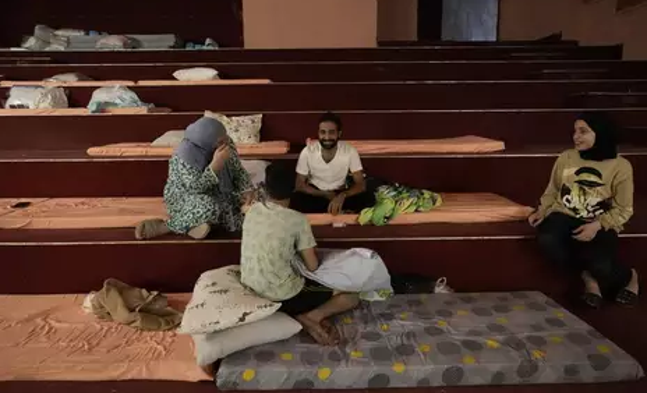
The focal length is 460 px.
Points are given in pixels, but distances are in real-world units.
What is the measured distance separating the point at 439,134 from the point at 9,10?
596 cm

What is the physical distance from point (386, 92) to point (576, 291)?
2152 mm

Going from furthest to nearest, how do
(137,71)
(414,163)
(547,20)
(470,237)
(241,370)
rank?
1. (547,20)
2. (137,71)
3. (414,163)
4. (470,237)
5. (241,370)

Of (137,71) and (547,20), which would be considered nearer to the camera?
(137,71)

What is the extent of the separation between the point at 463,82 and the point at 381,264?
2454 mm

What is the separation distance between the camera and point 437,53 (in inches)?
200

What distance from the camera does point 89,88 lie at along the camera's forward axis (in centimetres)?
380

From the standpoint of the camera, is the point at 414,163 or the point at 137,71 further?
the point at 137,71

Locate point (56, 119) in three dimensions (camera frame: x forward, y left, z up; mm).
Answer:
(3284, 1916, 555)

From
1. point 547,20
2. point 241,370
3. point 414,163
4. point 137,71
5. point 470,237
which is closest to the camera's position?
point 241,370

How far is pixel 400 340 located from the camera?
1599 mm

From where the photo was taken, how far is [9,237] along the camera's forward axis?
2123 mm

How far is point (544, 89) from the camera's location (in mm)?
3795

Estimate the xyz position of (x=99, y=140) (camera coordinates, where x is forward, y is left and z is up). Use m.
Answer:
(3.34, 1.63, 0.41)

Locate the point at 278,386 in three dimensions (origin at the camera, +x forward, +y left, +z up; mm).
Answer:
(1430, 139, -582)

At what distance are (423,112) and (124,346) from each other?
2.48 meters

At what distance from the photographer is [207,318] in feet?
4.94

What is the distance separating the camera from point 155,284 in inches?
83.6

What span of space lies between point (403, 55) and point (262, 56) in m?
1.49

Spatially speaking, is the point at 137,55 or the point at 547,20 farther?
the point at 547,20

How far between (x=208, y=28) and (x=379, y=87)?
11.2 feet

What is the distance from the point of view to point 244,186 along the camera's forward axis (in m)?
2.35

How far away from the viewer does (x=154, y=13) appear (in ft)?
19.9
